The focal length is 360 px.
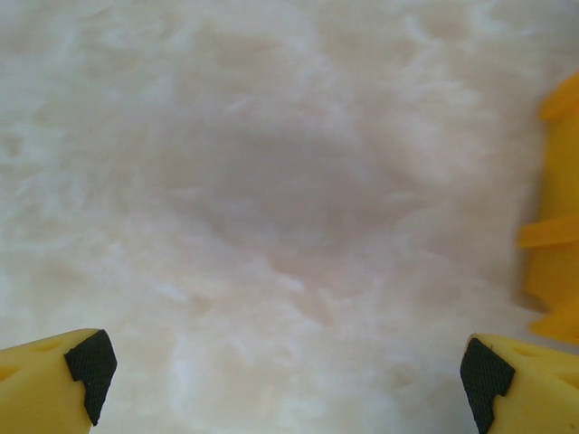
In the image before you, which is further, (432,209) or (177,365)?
(432,209)

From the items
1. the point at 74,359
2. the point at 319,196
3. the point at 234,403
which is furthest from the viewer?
the point at 319,196

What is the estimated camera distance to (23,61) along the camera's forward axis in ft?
0.723

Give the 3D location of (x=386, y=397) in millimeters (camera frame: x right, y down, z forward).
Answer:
(58, 100, 199)

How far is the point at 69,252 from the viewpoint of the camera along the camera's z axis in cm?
20.1

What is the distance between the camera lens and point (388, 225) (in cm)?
21.8

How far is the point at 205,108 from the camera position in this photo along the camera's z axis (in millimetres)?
223

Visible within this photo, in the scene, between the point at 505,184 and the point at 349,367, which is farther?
the point at 505,184

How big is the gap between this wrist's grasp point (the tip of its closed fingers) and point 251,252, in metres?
0.118

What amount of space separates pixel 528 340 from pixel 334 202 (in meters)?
0.143

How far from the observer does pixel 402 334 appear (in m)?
0.206

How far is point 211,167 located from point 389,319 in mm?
139

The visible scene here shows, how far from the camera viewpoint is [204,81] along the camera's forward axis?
227mm

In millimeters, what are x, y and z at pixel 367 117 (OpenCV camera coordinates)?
(55, -66, 231)

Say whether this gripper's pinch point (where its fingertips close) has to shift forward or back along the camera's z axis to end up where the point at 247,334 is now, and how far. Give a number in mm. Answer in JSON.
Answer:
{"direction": "forward", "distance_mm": 106}

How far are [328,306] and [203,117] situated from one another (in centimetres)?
13.8

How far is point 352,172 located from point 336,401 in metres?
0.134

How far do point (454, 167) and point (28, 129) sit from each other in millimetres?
266

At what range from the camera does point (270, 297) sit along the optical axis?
8.05 inches

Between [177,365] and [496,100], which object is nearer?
[177,365]

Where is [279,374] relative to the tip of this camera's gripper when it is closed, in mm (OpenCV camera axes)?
(-3, 52, 103)

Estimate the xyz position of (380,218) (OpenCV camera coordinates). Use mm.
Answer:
(59, -1, 218)

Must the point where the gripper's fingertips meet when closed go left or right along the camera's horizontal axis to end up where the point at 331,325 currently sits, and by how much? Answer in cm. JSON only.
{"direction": "right", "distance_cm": 2.7}

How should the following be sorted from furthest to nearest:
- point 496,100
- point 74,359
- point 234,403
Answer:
1. point 496,100
2. point 234,403
3. point 74,359

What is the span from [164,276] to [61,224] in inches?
2.62

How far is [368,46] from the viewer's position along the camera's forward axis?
0.790 ft

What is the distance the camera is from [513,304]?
21.4cm
